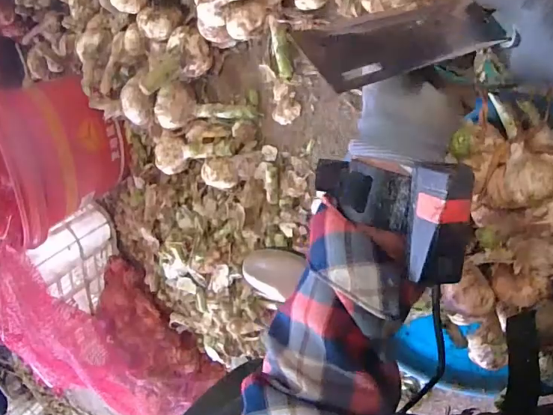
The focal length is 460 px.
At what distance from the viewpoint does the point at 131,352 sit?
912 mm

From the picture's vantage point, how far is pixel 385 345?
0.891 ft

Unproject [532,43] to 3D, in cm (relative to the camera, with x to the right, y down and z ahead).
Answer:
(15.0, -9.8, 23.1)

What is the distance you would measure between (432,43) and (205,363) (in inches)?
31.25

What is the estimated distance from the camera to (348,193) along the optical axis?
0.920 feet

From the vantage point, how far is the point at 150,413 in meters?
0.913

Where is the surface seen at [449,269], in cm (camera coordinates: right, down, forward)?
(9.5, 3.7, 24.5)

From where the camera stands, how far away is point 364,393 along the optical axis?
0.266 m

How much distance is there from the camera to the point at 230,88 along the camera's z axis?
0.633 meters

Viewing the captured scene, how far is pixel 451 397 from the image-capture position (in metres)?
0.685

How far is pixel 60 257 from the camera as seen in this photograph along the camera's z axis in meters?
0.848

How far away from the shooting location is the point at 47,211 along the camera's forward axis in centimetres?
67.1

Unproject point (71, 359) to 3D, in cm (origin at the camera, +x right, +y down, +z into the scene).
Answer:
(-42.4, 29.9, 80.7)
